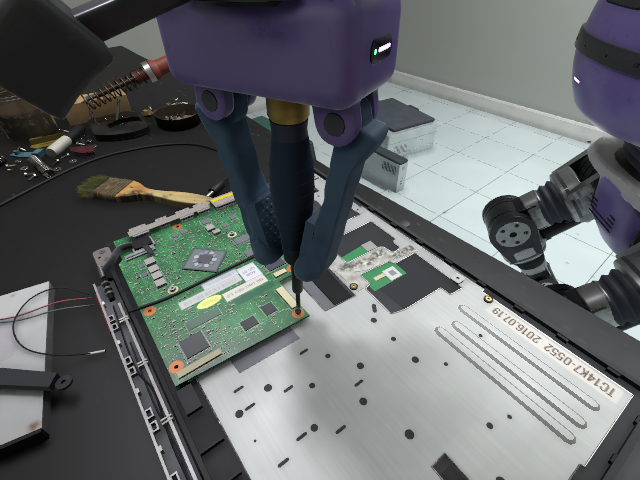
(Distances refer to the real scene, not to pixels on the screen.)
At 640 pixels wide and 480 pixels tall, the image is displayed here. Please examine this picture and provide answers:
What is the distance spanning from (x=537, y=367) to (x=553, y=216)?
35.96 inches

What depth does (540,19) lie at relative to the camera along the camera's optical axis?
2070 mm

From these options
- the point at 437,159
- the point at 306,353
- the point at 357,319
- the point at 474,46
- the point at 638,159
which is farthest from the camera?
the point at 474,46

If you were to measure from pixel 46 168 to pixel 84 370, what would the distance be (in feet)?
0.97

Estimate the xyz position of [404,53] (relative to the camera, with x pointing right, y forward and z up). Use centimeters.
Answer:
(65.7, 282.0, 144.9)

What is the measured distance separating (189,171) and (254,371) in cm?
29.3

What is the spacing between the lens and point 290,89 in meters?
0.13

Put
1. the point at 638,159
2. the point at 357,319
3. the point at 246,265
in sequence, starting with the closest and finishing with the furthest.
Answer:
the point at 357,319, the point at 246,265, the point at 638,159

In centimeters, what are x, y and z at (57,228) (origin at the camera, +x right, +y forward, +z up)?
(-25.7, 35.6, 1.1)

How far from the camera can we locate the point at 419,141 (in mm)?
2032

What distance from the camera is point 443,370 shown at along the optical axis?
227mm

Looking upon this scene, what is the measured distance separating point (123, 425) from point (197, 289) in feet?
0.32

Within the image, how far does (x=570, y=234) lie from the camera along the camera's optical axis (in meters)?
1.51

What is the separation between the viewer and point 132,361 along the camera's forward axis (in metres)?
0.23

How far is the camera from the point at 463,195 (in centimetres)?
173.7

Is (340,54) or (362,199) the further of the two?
(362,199)

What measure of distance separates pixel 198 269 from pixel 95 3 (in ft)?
0.69

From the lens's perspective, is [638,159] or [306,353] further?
[638,159]

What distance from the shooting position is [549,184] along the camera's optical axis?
968 millimetres

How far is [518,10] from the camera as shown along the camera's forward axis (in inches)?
83.93

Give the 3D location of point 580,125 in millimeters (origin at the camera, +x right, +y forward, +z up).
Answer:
(1532, 2134, 673)

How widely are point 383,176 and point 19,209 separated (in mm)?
1553

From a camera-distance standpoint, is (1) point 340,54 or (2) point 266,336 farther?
(2) point 266,336
